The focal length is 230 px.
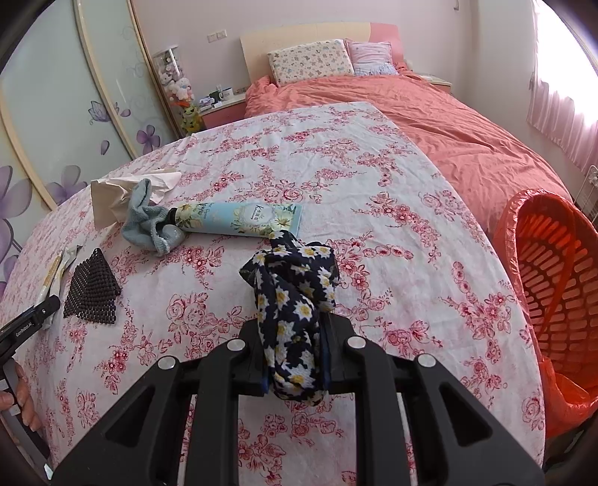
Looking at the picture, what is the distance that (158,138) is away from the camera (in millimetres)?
1578

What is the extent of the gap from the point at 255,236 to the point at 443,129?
3.371 ft

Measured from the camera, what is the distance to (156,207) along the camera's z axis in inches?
7.08

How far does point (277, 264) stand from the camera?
99mm

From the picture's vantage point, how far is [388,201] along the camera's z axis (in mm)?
173

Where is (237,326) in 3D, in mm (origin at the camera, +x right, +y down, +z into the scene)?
(-37, 49, 128)

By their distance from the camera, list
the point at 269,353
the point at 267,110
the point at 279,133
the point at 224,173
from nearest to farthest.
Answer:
the point at 269,353 < the point at 224,173 < the point at 279,133 < the point at 267,110

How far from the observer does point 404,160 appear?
20.8cm

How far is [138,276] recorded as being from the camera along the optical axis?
164 millimetres

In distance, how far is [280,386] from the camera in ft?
0.227

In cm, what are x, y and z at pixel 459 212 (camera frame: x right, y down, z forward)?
(13.1, -2.6, 15.4)

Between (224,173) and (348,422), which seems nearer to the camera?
(348,422)

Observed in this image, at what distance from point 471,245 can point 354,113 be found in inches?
10.54

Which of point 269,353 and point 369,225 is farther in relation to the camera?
point 369,225

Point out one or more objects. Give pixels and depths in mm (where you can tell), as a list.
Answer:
- light blue tube [239, 219]: 165 mm
- blue-grey sock [150, 224]: 169 mm
- coral duvet [430, 123]: 810 mm
- dark daisy-print cloth [295, 295]: 89 mm
- orange bag [553, 284]

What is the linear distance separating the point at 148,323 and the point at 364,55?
7.348 ft

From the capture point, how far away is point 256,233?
0.533 feet

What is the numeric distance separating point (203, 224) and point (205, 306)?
0.213 ft
